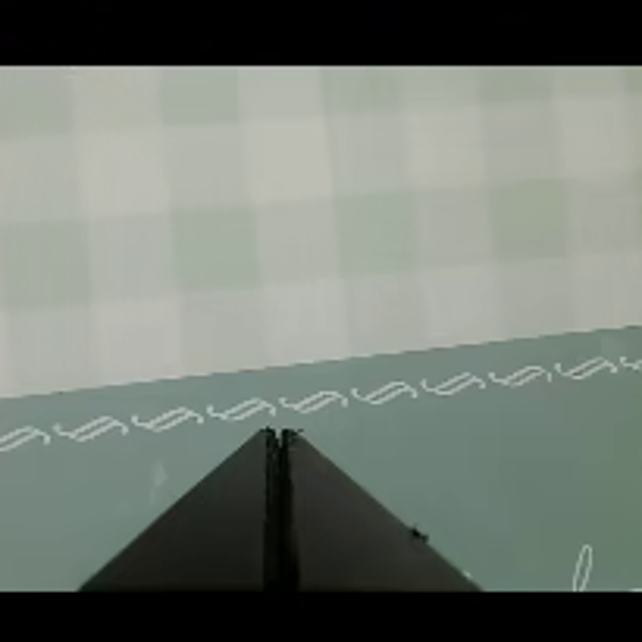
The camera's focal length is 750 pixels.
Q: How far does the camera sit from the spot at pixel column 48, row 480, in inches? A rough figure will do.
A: 13 in
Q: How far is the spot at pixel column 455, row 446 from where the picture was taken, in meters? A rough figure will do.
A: 0.37 m
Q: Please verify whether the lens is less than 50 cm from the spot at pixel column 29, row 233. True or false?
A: true
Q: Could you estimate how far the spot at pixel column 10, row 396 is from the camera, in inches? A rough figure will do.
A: 13 in
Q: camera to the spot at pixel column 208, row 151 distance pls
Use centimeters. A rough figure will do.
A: 36 cm
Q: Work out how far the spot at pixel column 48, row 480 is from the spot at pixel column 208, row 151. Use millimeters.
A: 169 mm
